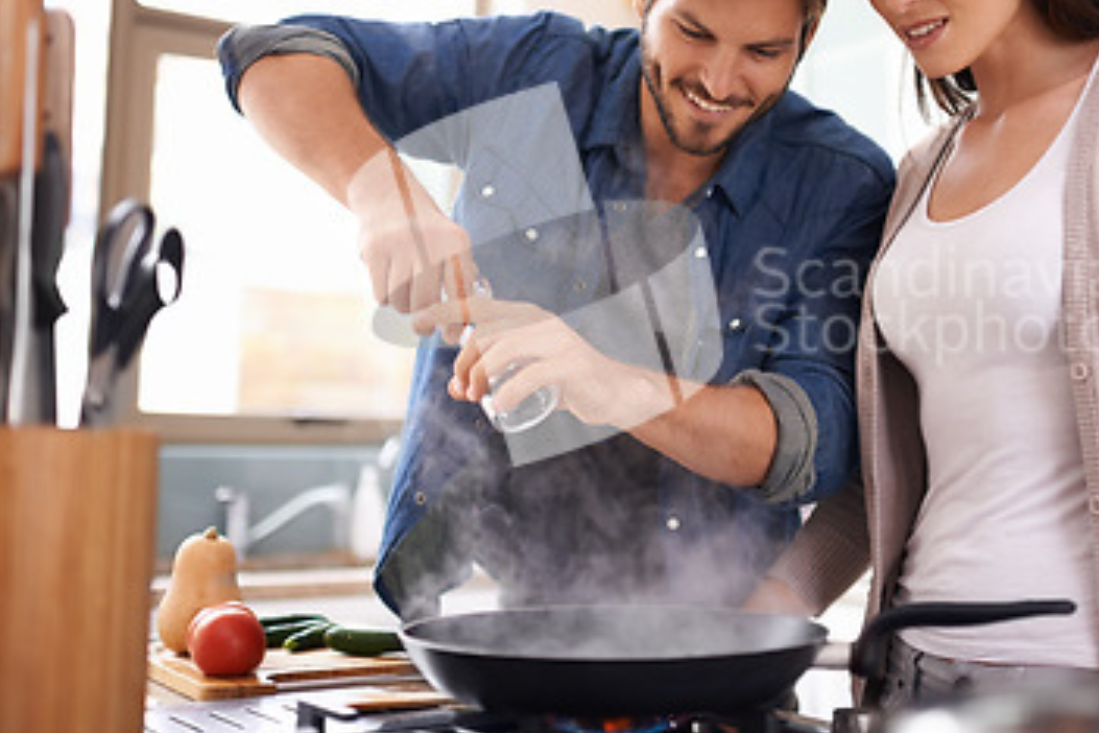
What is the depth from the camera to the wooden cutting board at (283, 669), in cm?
124.3
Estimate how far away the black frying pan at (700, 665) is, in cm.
74.6
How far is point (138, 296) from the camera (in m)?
0.668
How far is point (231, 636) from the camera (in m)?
1.247
